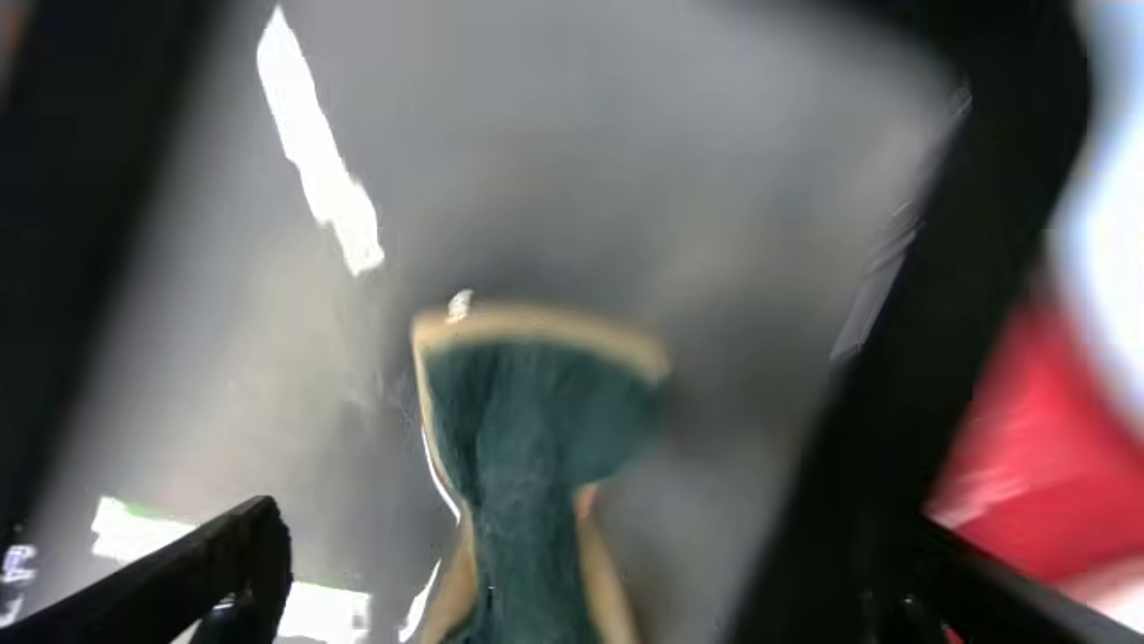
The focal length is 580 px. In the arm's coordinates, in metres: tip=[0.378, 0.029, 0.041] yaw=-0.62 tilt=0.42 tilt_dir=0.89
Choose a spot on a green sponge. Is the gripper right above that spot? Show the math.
Green sponge: pixel (528, 448)
Where the gripper would land: (565, 498)
Error right in the image ≈ -0.007 m
Error up in the image ≈ 0.010 m
Image right, in the arm's axes = (cos(yaw), sin(yaw)) = (cos(-0.62), sin(-0.62)) = (0.814, -0.581)
Image up, in the arm's axes = (-sin(yaw), cos(yaw)) = (0.581, 0.814)
Move = error right · image right + error up · image up = -0.007 · (0.814, -0.581) + 0.010 · (0.581, 0.814) = (0.000, 0.012) m
New position = tip + move = (0.378, 0.029) + (0.000, 0.012) = (0.378, 0.041) m
Length of the move = √(0.000² + 0.012²) = 0.012 m
Lined up (within 0.02 m)? 0.012 < 0.02, so yes
